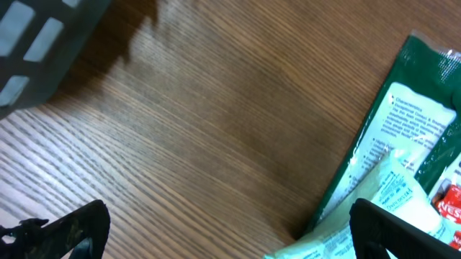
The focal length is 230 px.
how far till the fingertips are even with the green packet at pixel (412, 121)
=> 89 mm
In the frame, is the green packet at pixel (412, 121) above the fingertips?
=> yes
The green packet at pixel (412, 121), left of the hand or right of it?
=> right
